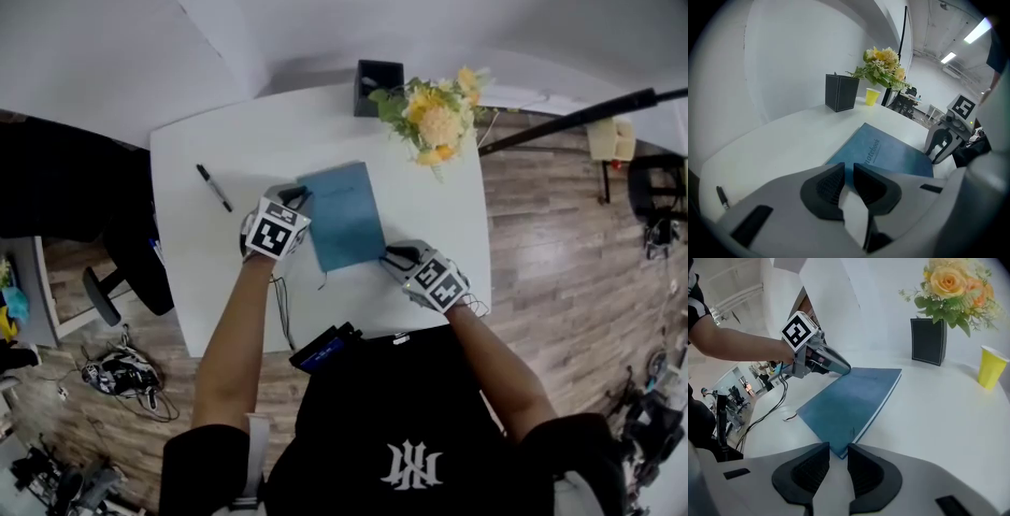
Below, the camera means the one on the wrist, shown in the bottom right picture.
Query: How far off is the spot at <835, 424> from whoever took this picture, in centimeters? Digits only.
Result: 13
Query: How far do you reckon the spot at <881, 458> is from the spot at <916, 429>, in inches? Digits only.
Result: 3
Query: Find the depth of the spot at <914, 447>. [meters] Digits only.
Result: 0.08
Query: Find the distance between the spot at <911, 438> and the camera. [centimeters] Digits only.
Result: 9
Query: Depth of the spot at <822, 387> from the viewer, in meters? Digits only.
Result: 0.25
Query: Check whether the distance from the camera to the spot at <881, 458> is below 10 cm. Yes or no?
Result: Yes.
